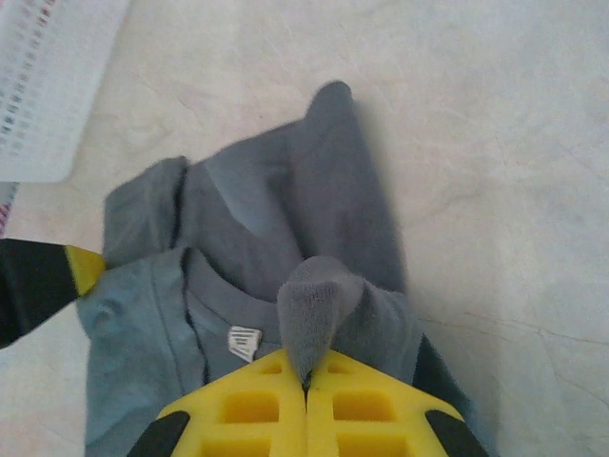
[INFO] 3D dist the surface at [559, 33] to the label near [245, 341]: 216 mm
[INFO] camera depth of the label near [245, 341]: 208 mm
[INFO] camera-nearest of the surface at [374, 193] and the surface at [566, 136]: the surface at [566, 136]
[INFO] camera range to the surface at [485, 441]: 153 mm
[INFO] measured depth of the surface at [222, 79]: 299 mm
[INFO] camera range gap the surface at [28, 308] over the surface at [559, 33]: 55 mm
